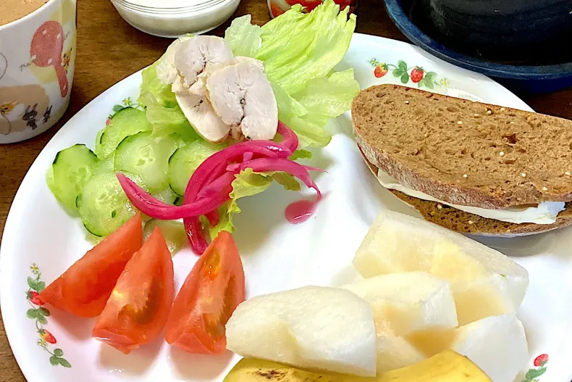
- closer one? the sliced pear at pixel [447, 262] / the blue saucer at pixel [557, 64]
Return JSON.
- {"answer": "sliced pear"}
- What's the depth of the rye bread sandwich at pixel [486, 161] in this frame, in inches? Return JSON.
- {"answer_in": 22.0}
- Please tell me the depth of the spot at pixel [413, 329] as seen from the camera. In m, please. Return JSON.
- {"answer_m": 0.466}
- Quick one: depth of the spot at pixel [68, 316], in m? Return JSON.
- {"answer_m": 0.513}
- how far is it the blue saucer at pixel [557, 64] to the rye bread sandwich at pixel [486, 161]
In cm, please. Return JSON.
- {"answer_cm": 7.6}
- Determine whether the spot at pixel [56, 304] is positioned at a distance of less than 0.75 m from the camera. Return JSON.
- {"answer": true}
